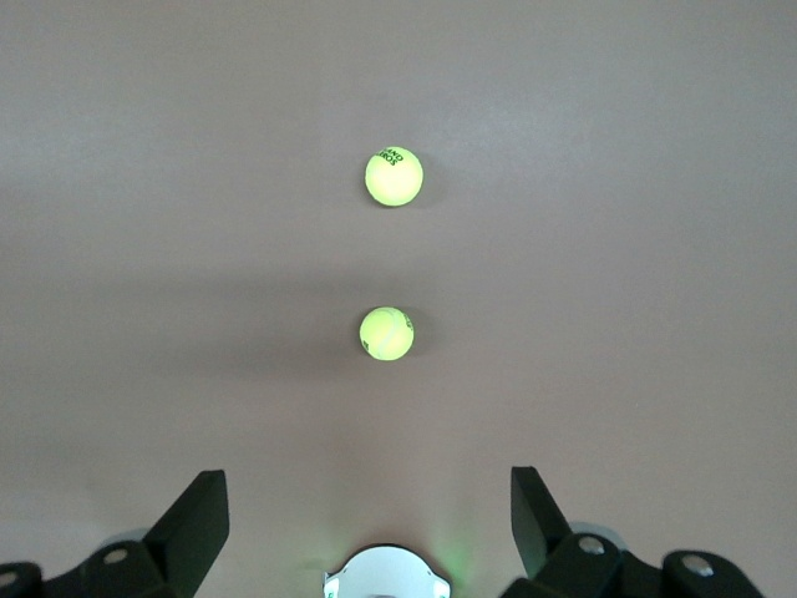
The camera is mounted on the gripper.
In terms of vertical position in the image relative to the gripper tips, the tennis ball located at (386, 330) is further up.
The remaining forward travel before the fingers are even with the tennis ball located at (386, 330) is 42.8 centimeters.
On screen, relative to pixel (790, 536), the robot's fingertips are higher.
